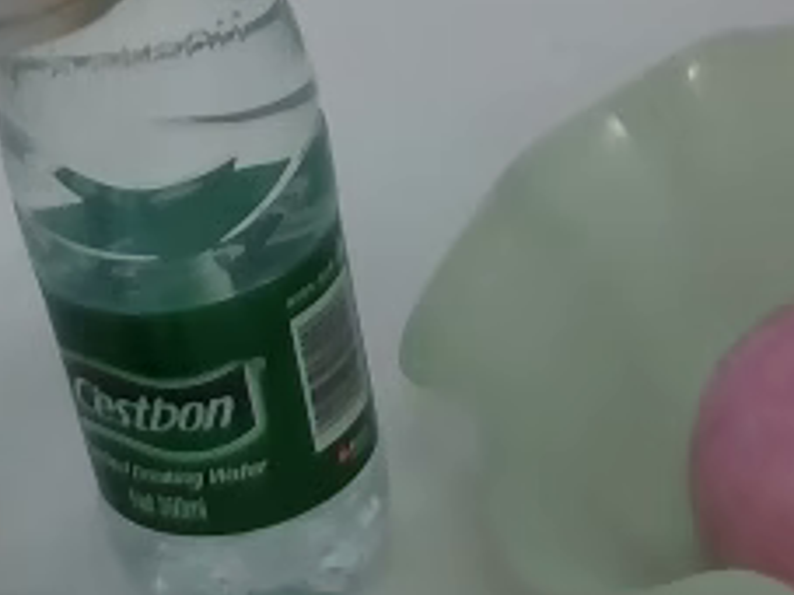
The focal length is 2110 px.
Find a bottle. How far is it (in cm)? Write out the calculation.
Location: (162, 134)
Opposite edges: (54, 327), (340, 246)
Apparent size = √((340 - 54)² + (327 - 246)²) = 297 px
Real size ≈ 5.5 cm
Depth = focal length × real size / apparent size = 2110 × 5.5 / 297 = 39.1 cm
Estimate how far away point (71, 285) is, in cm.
38.7
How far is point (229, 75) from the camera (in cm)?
36.6
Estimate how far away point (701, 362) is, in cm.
45.9
